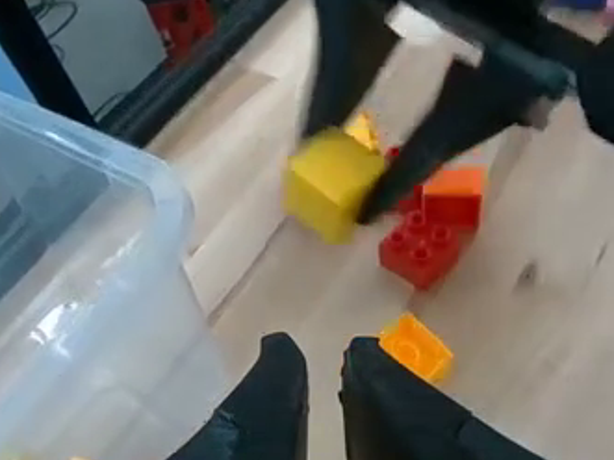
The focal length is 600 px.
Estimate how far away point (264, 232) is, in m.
0.376
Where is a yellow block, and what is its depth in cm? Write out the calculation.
Position in the image: (332, 169)
Edges: (307, 224), (350, 138)
Size in the image = √((350 - 307)² + (224 - 138)²) = 96 px
Actual size ≈ 3.9 cm
Distance = focal length × actual size / size in the image = 600 × 3.9 / 96 = 24.4 cm
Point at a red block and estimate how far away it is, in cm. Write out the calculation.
Position in the image: (420, 245)
Edges: (396, 230), (452, 266)
Size in the image = √((452 - 396)² + (266 - 230)²) = 67 px
Actual size ≈ 3.6 cm
Distance = focal length × actual size / size in the image = 600 × 3.6 / 67 = 32.2 cm
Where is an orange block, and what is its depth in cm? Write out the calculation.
Position in the image: (453, 193)
Edges: (423, 198), (483, 198)
Size in the image = 483 - 423 = 60 px
Actual size ≈ 3.1 cm
Distance = focal length × actual size / size in the image = 600 × 3.1 / 60 = 31.0 cm
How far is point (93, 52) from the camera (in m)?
2.070
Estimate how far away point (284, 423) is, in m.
0.072
